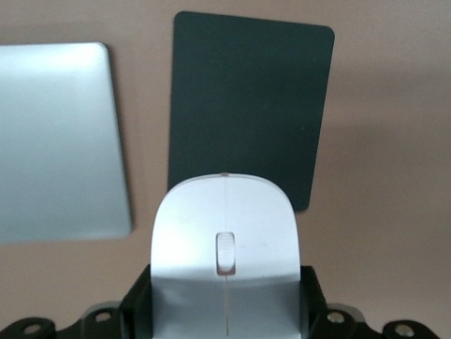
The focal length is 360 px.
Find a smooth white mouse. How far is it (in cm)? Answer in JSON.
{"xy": [226, 263], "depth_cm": 14.0}
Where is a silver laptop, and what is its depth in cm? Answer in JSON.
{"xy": [37, 168], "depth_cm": 38.6}
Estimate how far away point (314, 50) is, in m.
0.375
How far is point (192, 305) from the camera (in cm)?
13.9
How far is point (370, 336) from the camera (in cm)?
11.2
